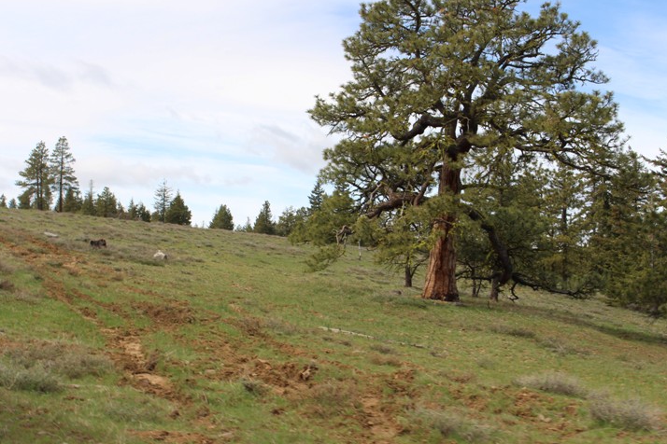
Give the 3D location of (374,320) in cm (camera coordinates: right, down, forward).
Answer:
(126, 306, 1706)

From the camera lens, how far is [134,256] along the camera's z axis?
2638 centimetres

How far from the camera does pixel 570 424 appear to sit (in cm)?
735

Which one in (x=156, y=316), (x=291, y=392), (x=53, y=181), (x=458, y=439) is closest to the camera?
(x=458, y=439)

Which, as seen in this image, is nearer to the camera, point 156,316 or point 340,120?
point 156,316

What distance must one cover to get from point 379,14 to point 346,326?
12.8 meters

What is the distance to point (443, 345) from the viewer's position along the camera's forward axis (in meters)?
14.0

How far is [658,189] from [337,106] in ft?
42.1

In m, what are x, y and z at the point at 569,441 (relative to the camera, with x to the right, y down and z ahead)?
(2.86, 2.67, 6.67)

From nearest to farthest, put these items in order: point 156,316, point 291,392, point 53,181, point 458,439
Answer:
point 458,439 → point 291,392 → point 156,316 → point 53,181

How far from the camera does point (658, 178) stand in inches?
804

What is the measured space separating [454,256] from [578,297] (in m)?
6.80

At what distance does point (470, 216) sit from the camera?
21.3m

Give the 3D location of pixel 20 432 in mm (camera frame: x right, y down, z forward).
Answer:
(-3466, 2330, 6023)

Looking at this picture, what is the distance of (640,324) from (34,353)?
3061 centimetres

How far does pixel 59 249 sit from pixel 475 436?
2383 centimetres

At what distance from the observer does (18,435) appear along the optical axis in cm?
596

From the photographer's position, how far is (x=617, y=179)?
19.5m

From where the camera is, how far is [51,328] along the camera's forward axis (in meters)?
11.0

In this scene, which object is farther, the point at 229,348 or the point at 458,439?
the point at 229,348

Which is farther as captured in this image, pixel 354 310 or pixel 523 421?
pixel 354 310

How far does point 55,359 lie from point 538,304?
29.8 m

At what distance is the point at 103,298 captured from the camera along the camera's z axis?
49.0 ft
